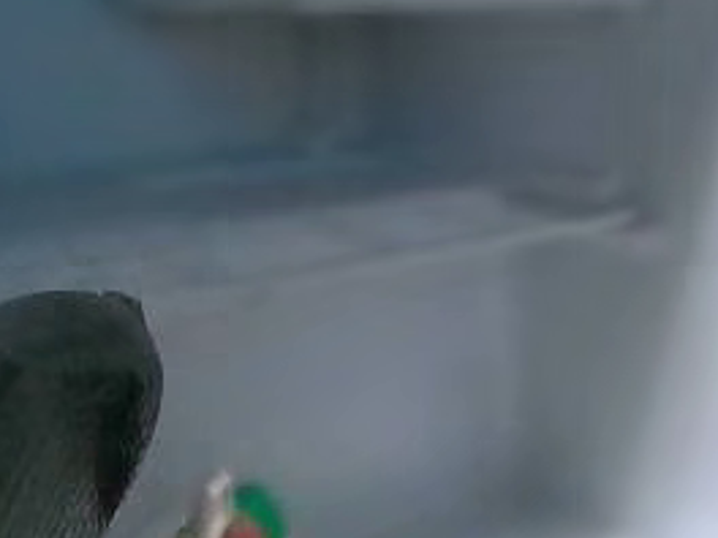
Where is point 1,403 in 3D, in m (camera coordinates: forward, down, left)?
(0.073, 0.009, 0.023)

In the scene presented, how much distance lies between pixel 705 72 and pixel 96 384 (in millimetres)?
430

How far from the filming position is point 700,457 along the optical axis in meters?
0.516

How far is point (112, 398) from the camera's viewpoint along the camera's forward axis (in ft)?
0.297

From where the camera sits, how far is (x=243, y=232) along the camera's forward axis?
1.599 ft

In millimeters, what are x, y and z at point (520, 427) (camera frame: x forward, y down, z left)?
(615, 89, -91)

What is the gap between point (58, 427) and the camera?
0.080 meters

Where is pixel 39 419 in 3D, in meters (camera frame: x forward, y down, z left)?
(0.077, 0.010, 0.022)

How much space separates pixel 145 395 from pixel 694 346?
44.3 cm

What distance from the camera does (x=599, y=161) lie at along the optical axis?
1.746ft

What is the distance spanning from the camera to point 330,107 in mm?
697

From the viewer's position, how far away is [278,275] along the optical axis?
42.2 cm

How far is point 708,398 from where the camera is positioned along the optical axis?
503mm

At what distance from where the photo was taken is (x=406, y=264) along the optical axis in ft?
1.498
